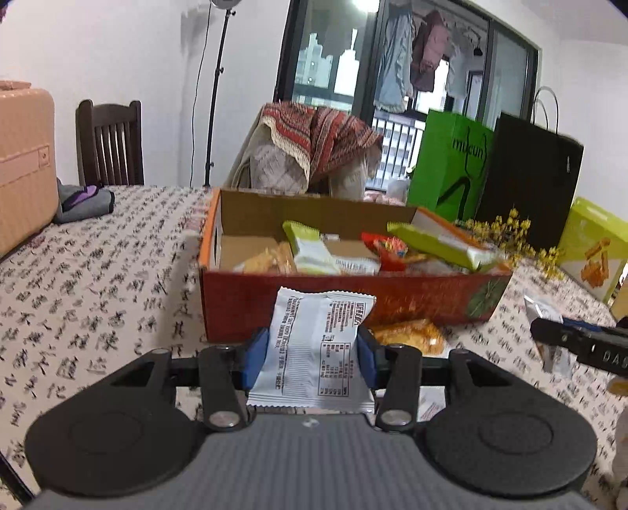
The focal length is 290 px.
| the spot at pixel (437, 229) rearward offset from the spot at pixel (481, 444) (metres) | 0.375 |
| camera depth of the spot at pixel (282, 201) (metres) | 0.410 |
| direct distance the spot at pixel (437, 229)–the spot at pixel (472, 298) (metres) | 0.170 |
